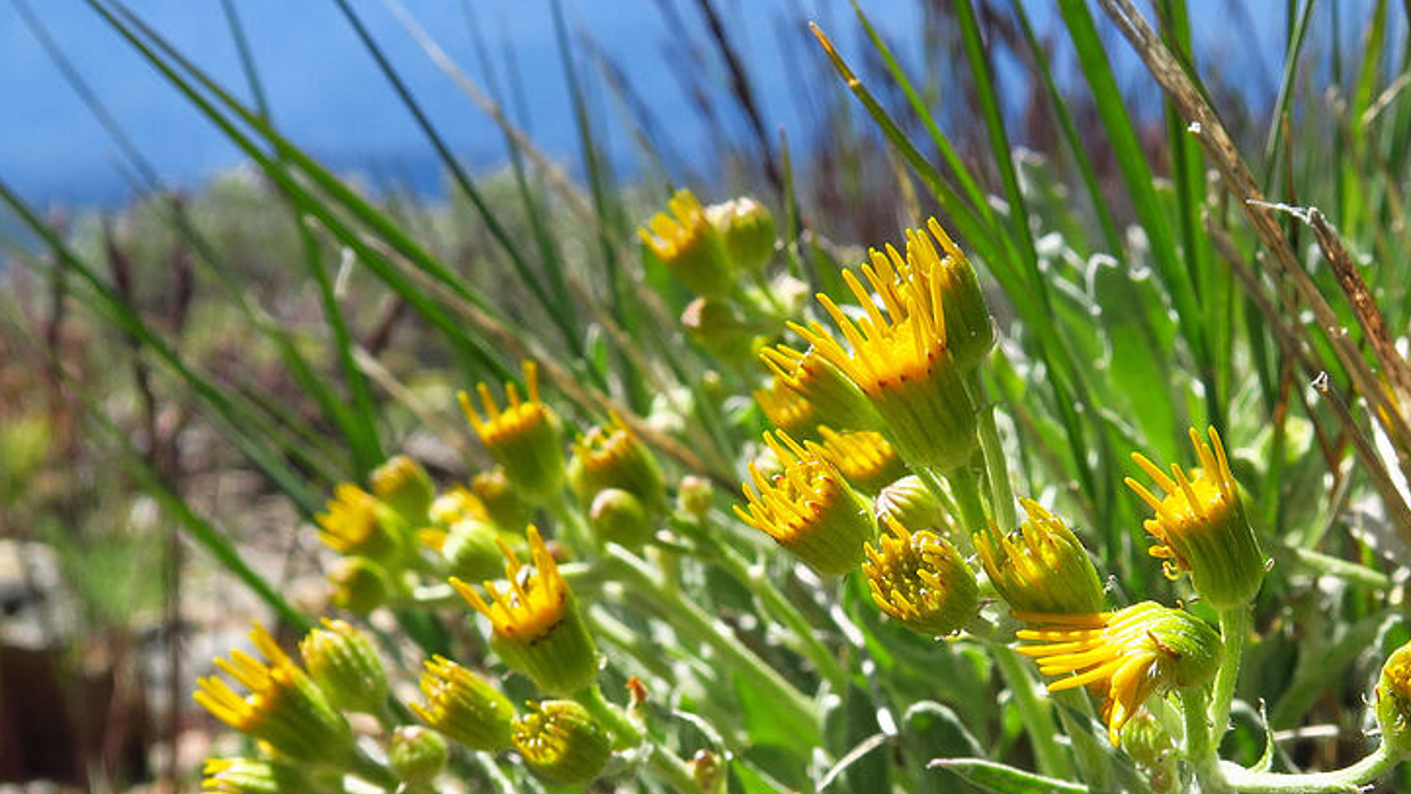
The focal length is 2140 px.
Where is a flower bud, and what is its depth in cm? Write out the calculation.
Pixel: (1202, 525)
Edge pixels: (1189, 433), (1238, 607)
Size in pixels = sqrt((1238 - 1189)^2 + (607 - 433)^2) = 181 px
Actual size: about 1.1 cm
Distance = focal length * actual size / size in pixels = 2140 * 1.1 / 181 = 13.0 cm
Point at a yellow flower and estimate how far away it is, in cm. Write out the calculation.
Pixel: (901, 362)
Edge pixels: (849, 270), (954, 466)
Size in pixels = sqrt((954 - 849)^2 + (466 - 270)^2) = 222 px
Actual size: about 1.4 cm
Distance = focal length * actual size / size in pixels = 2140 * 1.4 / 222 = 13.5 cm
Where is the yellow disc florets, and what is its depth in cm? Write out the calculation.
Pixel: (1122, 654)
Edge pixels: (1021, 650), (1218, 658)
Size in pixels = sqrt((1218 - 1021)^2 + (658 - 650)^2) = 197 px
Actual size: about 1.2 cm
Distance = focal length * actual size / size in pixels = 2140 * 1.2 / 197 = 13.0 cm
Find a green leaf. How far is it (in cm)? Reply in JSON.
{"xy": [1025, 785], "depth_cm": 14.6}
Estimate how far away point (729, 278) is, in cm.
19.0
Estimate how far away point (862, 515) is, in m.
0.145
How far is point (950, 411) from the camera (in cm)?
13.9
